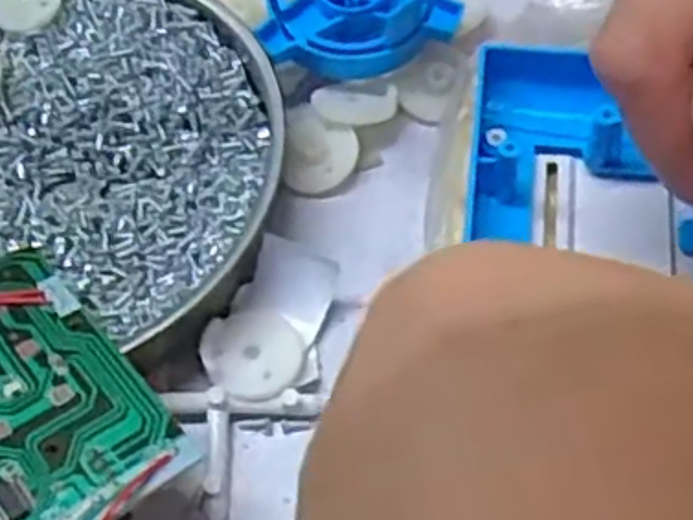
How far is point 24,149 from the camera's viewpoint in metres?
0.280

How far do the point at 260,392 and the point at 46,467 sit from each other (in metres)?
0.054

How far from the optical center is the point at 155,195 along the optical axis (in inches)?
10.93

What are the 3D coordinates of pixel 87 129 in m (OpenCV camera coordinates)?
(-0.071, -0.036, 0.282)

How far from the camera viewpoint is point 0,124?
0.922 ft

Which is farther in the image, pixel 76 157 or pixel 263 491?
pixel 76 157

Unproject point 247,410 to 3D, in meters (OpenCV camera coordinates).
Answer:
(-0.023, 0.034, 0.242)

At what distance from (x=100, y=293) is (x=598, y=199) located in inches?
4.79

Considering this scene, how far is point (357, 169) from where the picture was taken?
0.282m

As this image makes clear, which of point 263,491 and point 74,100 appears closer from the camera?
point 263,491

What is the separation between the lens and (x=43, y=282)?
0.783 ft

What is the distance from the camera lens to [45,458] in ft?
0.685

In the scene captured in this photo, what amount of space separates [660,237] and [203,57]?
0.128 meters

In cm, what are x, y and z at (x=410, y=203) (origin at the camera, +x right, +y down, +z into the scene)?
(1.7, -1.5, 27.7)

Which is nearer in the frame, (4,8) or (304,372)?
(304,372)

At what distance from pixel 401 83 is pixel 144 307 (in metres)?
0.094

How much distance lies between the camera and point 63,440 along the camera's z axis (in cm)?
21.2

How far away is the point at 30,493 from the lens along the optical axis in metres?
0.203

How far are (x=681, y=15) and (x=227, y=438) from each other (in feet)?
0.428

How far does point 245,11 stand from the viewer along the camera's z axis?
310 mm
